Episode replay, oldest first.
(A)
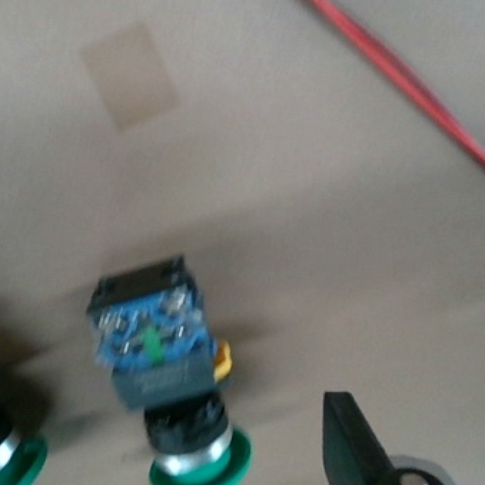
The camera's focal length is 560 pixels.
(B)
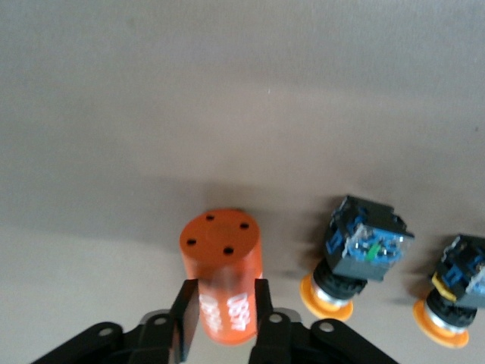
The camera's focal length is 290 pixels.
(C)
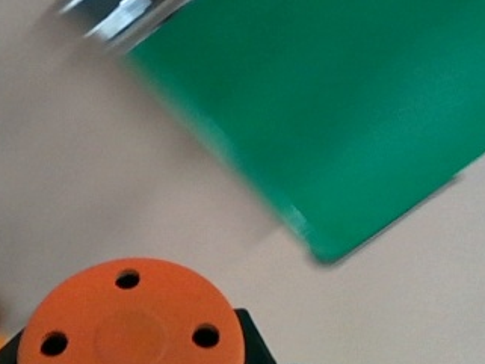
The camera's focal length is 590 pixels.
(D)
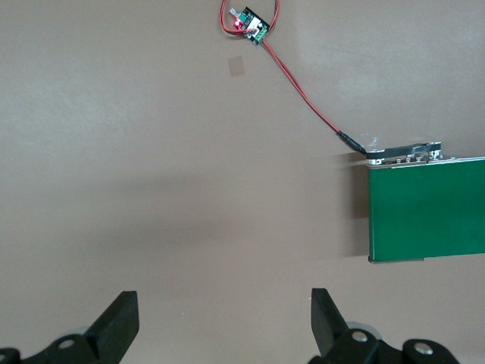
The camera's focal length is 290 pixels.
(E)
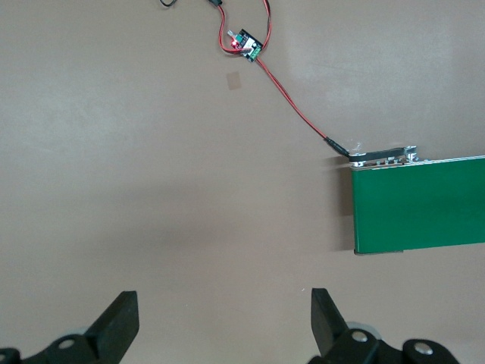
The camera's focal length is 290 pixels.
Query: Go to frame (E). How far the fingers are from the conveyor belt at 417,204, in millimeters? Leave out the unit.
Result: 448
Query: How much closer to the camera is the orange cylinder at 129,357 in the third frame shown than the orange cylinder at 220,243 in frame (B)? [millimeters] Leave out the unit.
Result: 36
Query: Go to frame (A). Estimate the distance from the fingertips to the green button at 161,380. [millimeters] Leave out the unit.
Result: 19
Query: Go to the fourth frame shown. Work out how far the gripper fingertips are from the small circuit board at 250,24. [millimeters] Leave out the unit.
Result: 427
